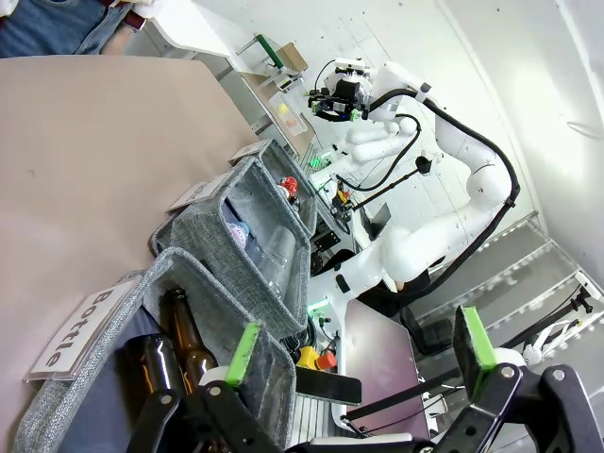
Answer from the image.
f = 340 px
Need depth of the surface at column 506, row 35 from the camera. Report lengths in feet.

Approx. 7.4 feet.

Need depth of the surface at column 539, row 211 from the camera. Report lengths in feet.

Approx. 10.7 feet.

Need depth of the surface at column 242, row 434 from the camera. Report lengths in feet.

Approx. 0.3 feet.

Need depth of the surface at column 109, row 341 from the camera. Report lengths in feet.

Approx. 0.7 feet.

